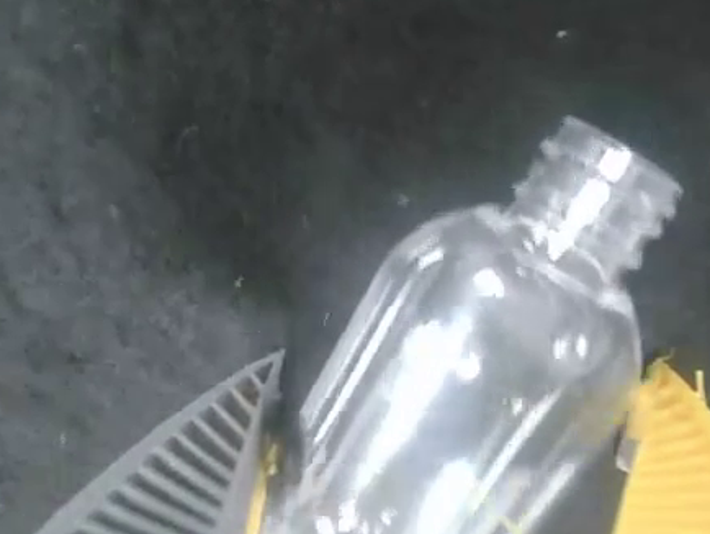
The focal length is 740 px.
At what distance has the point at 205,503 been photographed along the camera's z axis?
97 mm

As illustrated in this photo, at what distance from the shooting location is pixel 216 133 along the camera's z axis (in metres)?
0.122

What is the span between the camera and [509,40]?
4.52 inches

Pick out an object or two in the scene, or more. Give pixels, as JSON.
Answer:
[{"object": "clear uncapped bottle", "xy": [473, 379]}]

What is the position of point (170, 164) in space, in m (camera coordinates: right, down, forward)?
(-0.030, -0.017, 0.124)

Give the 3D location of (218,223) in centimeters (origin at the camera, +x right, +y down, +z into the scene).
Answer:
(-2.3, -0.7, 12.8)

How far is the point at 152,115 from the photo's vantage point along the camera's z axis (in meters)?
0.121

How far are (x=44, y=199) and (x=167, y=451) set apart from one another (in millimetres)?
51

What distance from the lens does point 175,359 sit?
14.0 centimetres

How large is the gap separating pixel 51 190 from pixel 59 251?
1.1 cm

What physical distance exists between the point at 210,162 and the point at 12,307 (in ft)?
0.152

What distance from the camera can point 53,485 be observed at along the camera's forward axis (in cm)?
15.2

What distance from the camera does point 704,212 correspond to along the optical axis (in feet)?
0.412

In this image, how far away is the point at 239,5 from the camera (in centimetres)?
11.4
